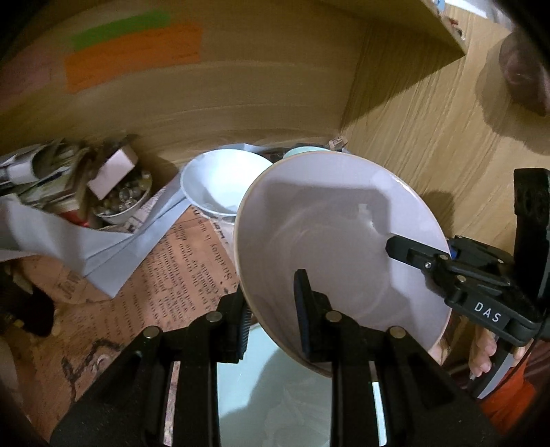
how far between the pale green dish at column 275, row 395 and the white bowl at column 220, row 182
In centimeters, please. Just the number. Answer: 29.5
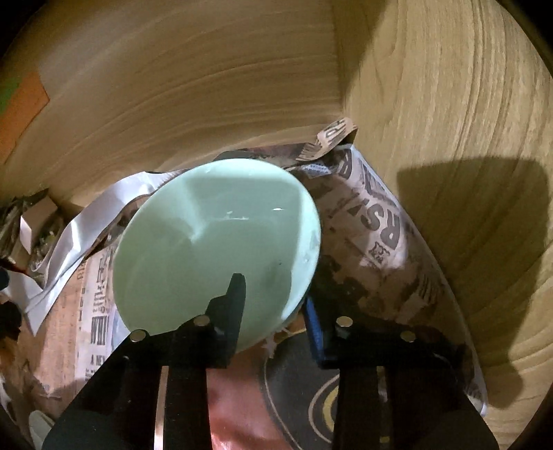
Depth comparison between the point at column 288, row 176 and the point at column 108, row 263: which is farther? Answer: point at column 108, row 263
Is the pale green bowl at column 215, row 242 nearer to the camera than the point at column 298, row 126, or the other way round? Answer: pale green bowl at column 215, row 242
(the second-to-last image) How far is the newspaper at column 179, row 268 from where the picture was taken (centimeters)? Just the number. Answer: 22.9
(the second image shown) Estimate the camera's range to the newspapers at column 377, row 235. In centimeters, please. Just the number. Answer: 15.0
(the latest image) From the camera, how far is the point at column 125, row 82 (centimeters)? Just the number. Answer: 13.6
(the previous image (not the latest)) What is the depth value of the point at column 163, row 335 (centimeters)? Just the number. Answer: 6.8
